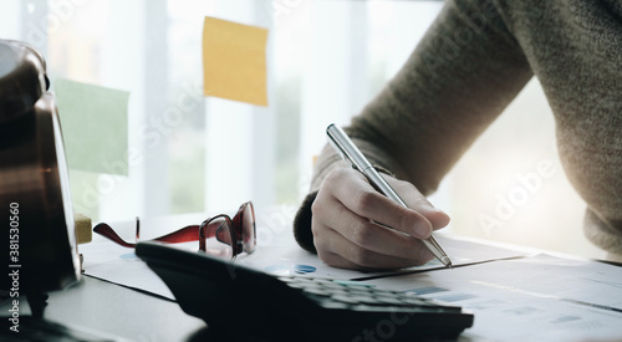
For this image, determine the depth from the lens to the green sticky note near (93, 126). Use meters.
0.823 metres
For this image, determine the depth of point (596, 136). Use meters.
0.800 metres
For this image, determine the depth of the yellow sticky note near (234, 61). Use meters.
0.865 metres
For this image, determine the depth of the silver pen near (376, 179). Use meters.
0.674 metres
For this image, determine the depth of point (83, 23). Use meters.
1.041 metres
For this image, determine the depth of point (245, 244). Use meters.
0.690 metres
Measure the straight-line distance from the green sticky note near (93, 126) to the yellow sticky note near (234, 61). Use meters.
0.140 metres
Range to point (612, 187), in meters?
0.801 metres
